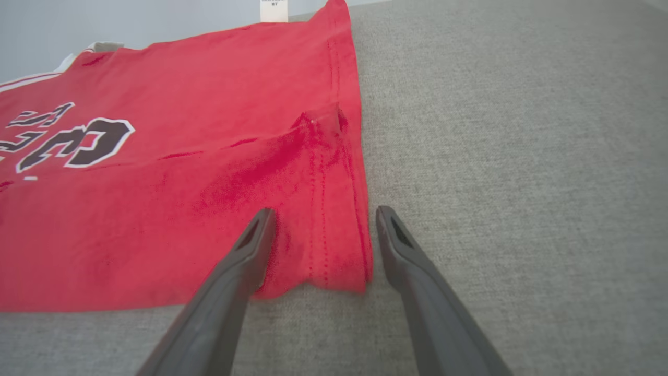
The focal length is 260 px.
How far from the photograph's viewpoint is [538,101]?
0.13m

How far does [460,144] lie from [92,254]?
0.18 metres

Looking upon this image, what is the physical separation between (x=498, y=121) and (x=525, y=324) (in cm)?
9.5

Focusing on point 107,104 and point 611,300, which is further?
point 107,104

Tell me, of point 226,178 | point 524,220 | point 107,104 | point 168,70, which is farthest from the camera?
point 168,70

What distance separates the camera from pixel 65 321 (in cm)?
10.3

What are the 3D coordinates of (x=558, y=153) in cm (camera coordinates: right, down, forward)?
(10.1, -2.4, 11.2)

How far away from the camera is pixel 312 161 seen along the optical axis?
12.1 cm

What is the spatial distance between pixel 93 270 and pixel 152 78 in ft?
0.57

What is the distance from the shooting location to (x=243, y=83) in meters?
0.18

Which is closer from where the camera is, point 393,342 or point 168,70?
point 393,342

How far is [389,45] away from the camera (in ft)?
0.60

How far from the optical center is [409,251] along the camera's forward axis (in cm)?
8.3

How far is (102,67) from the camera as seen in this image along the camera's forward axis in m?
0.23

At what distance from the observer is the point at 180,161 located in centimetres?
12.7

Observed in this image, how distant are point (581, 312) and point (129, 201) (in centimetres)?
19.2

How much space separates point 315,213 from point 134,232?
0.09 meters

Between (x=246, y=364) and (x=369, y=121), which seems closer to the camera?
(x=246, y=364)

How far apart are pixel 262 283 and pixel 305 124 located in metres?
0.07

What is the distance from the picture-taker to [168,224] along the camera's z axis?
0.12m

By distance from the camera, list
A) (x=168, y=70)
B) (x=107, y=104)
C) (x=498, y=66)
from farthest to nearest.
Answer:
1. (x=168, y=70)
2. (x=107, y=104)
3. (x=498, y=66)

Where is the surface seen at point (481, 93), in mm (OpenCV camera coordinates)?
(82, -63, 140)

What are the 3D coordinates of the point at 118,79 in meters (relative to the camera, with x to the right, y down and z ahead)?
(-0.194, -0.114, 0.218)
